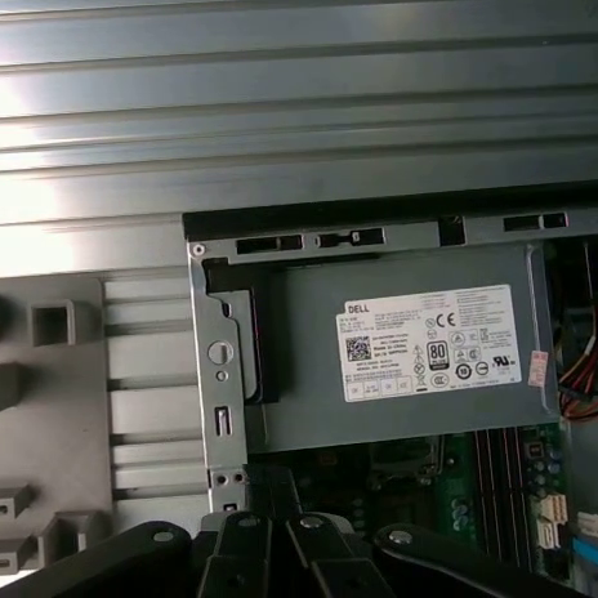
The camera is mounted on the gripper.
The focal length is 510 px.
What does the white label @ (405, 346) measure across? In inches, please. 1.6 inches
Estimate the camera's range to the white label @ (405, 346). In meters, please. 0.217 meters
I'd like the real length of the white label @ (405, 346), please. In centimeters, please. 7.7 centimeters
